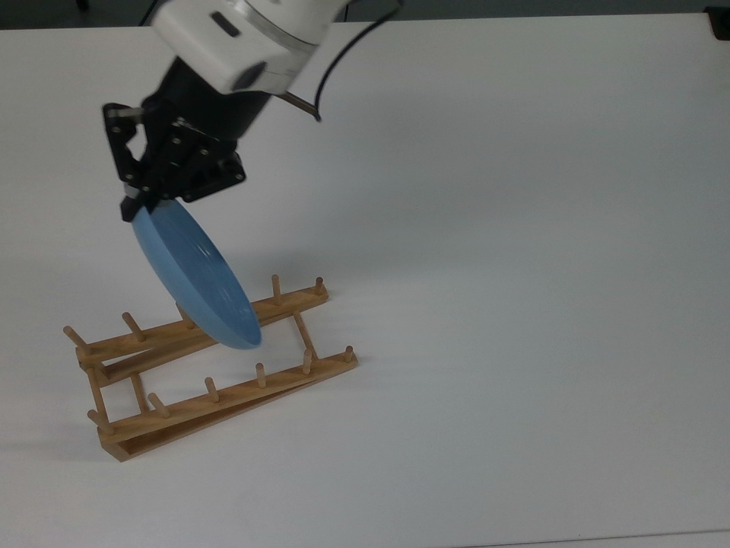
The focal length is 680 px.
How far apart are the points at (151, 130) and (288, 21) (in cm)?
14.3
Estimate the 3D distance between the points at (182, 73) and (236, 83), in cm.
7.0
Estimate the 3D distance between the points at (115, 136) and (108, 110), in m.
0.021
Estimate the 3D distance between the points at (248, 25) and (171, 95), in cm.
9.0
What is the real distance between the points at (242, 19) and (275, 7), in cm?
2.3
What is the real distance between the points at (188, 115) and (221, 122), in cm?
2.5
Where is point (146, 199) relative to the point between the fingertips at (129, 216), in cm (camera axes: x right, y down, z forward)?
1.9, -1.3, -1.5
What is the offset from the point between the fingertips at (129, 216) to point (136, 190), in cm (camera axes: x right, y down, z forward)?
1.4, -1.9, -2.8
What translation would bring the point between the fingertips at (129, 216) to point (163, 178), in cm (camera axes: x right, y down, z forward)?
3.4, -3.1, -1.8
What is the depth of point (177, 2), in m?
0.425
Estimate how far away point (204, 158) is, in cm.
54.8
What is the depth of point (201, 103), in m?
0.493
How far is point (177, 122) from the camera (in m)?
0.525
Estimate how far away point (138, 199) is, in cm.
57.2
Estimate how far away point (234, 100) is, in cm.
49.4
